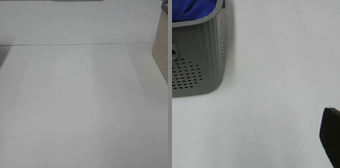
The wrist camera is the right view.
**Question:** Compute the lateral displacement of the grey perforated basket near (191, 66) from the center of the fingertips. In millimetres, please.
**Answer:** left: 81 mm

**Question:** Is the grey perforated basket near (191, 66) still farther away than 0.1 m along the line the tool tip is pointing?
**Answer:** yes

